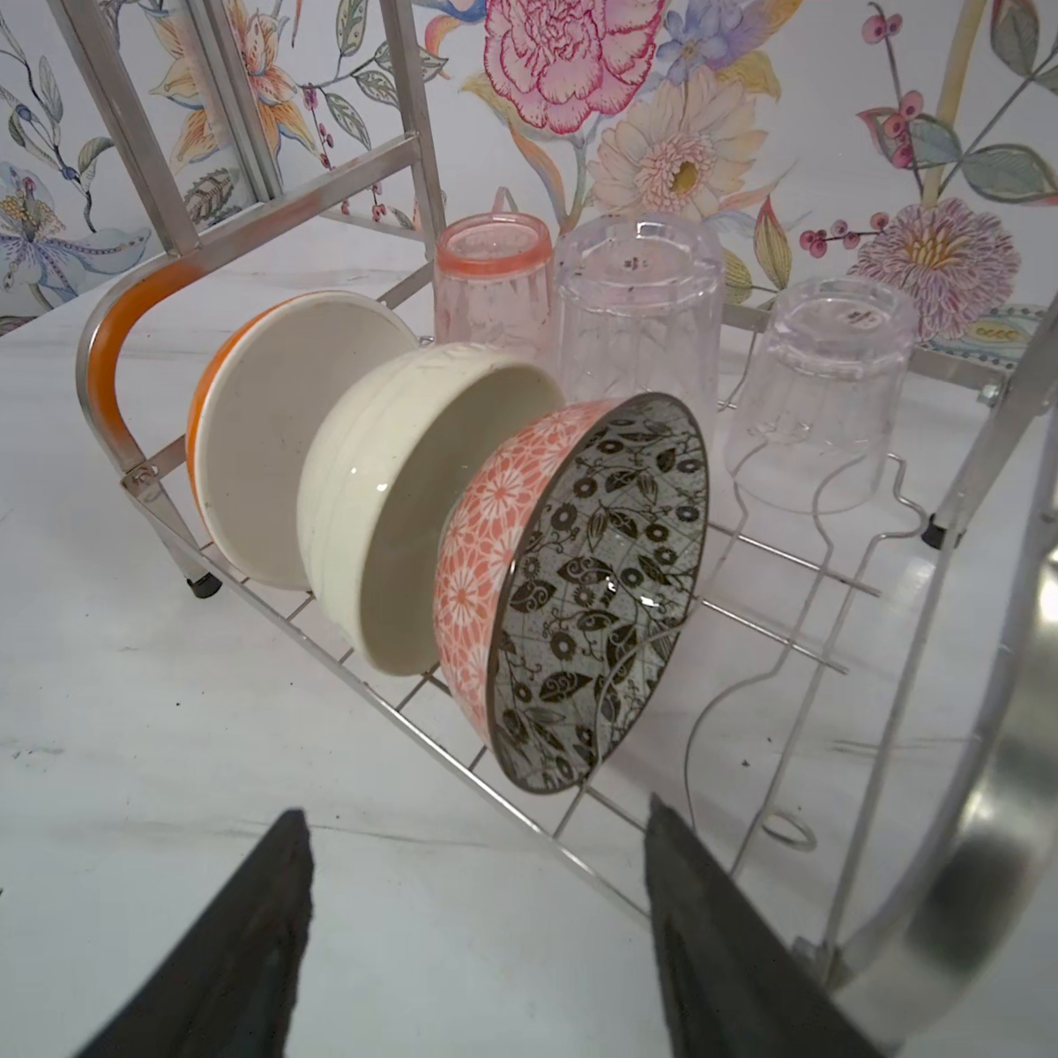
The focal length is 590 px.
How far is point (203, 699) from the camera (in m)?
0.29
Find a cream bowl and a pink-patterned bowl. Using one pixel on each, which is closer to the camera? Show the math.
Cream bowl: pixel (420, 420), depth ≈ 16.7 cm
Pink-patterned bowl: pixel (574, 541), depth ≈ 23.2 cm
Compare the depths: 16.7 < 23.2
Closer: cream bowl
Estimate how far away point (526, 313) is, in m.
0.27
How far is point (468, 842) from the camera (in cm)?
23.2
